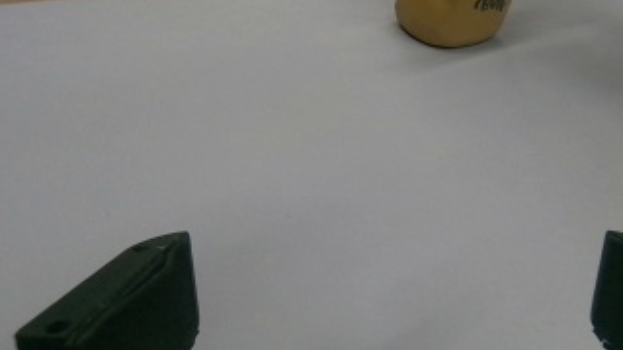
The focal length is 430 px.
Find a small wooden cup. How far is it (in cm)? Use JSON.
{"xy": [454, 12], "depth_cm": 28.8}
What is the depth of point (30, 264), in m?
0.150
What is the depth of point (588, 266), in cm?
17.6
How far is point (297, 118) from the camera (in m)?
0.230
